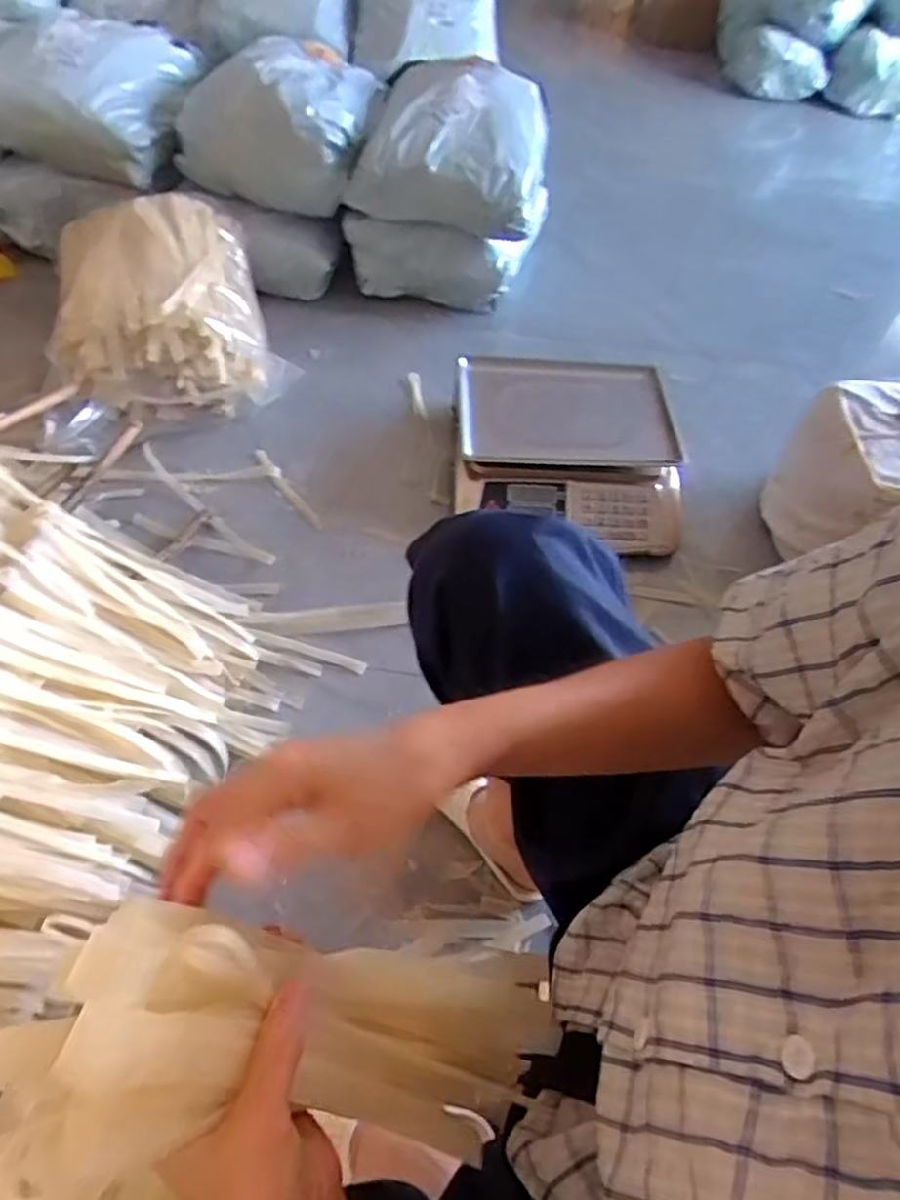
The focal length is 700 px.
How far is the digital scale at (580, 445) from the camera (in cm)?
107.2
